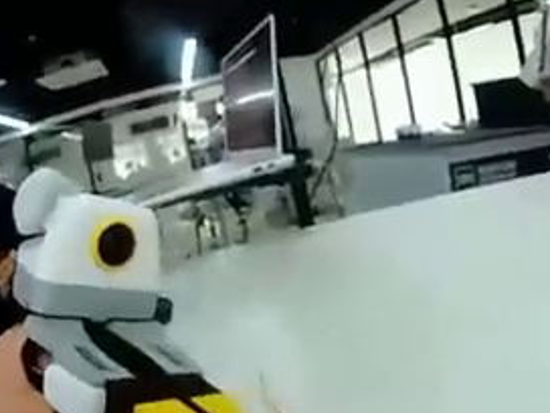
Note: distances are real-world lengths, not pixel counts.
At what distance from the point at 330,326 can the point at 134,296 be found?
0.216 meters

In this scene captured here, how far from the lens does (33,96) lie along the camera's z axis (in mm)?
5049

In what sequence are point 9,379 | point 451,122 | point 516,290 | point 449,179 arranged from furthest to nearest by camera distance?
point 451,122 > point 449,179 > point 516,290 > point 9,379

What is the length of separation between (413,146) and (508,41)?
1956 millimetres

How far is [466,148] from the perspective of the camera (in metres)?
2.279

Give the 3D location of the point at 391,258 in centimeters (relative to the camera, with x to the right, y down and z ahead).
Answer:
(14.8, 6.4, 52.8)

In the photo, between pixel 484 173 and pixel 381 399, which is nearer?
pixel 381 399

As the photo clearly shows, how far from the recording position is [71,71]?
15.672 ft

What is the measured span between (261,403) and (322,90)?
567.4 centimetres

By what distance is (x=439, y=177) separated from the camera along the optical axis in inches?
91.47

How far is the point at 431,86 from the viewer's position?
466.7 cm

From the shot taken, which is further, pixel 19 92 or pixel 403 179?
pixel 19 92

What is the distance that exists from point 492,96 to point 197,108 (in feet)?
11.666

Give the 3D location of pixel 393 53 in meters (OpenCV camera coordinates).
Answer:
(1.470, -1.984, 5.088)

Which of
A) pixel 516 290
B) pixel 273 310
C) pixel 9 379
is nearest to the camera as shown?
pixel 9 379

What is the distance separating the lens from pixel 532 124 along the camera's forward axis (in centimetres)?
289.5

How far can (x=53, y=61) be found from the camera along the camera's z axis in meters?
4.387

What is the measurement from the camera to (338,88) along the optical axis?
5789 millimetres

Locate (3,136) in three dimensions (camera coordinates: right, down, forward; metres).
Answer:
(-3.749, -1.080, 5.019)

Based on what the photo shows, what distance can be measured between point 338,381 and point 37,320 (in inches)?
7.97

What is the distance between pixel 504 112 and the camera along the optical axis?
332.1 cm

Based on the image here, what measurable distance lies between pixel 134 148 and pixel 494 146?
14.205ft

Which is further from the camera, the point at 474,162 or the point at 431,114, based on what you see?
the point at 431,114
